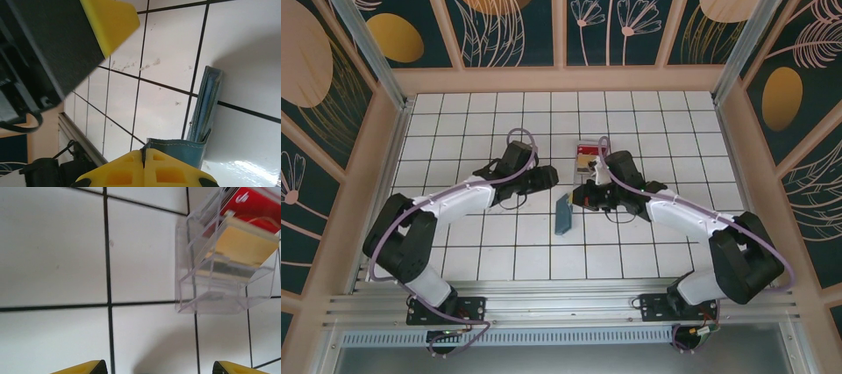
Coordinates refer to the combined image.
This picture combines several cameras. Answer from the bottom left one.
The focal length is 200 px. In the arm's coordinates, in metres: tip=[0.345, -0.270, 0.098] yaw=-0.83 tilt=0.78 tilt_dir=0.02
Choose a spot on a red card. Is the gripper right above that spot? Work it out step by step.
Red card: pixel (256, 201)
Going straight down, the gripper lands at: (102, 347)
Error right in the picture ~ 0.108 m
Error up in the picture ~ 0.127 m
Picture right, in the arm's axes = (cos(yaw), sin(yaw)) = (cos(-0.83), sin(-0.83)) = (0.675, -0.738)
Picture up, in the arm's axes = (-sin(yaw), cos(yaw)) = (0.738, 0.675)
Move = error right * picture right + error up * picture up = 0.108 * (0.675, -0.738) + 0.127 * (0.738, 0.675) = (0.167, 0.006) m
New position = tip + move = (0.345, -0.270) + (0.167, 0.006) = (0.512, -0.264) m
Length of the move = sqrt(0.167**2 + 0.006**2) = 0.167 m
Lined up (within 0.02 m)? 0.167 >= 0.02, so no
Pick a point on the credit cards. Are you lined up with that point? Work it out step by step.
Credit cards: pixel (241, 244)
Going straight down, the gripper lands at: (102, 347)
Error right in the picture ~ 0.115 m
Error up in the picture ~ 0.098 m
Picture right, in the arm's axes = (cos(yaw), sin(yaw)) = (cos(-0.83), sin(-0.83)) = (0.675, -0.738)
Picture up, in the arm's axes = (-sin(yaw), cos(yaw)) = (0.738, 0.675)
Move = error right * picture right + error up * picture up = 0.115 * (0.675, -0.738) + 0.098 * (0.738, 0.675) = (0.150, -0.019) m
New position = tip + move = (0.345, -0.270) + (0.150, -0.019) = (0.495, -0.289) m
Length of the move = sqrt(0.150**2 + (-0.019)**2) = 0.151 m
Lined up (within 0.02 m)? 0.151 >= 0.02, so no
